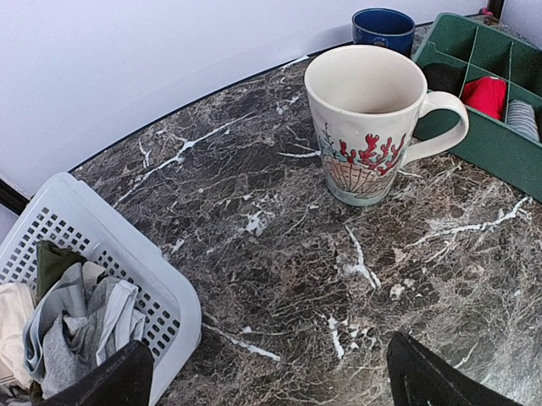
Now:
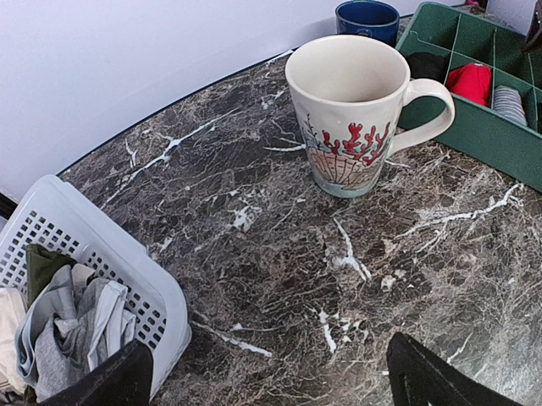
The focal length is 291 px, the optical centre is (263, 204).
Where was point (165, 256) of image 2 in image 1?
[177, 258]
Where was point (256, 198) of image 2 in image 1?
[269, 203]
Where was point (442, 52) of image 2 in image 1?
[458, 64]
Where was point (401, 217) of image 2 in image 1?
[412, 227]
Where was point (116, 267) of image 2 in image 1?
[127, 267]
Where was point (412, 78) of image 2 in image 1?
[429, 90]
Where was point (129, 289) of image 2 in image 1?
[140, 289]
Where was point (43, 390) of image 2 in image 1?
[50, 386]
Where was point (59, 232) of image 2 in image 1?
[70, 229]
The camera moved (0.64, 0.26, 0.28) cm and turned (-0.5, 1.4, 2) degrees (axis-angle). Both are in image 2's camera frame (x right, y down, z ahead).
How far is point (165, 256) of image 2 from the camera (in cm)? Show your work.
Match in image 1: (177, 258)
Lens distortion: small
Without the rotation = (177, 258) rotated by (0.5, -1.4, -2) degrees = (171, 259)
Disparity in x = 171 - 165 = 6 px, too small to triangulate
Depth by eye ≈ 30.4 cm
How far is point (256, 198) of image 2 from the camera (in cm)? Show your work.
Match in image 1: (269, 203)
Lens distortion: small
Without the rotation = (269, 203) rotated by (0.5, -1.4, -2) degrees = (262, 200)
Disparity in x = 262 - 256 = 6 px, too small to triangulate
Depth by eye ≈ 31.5 cm
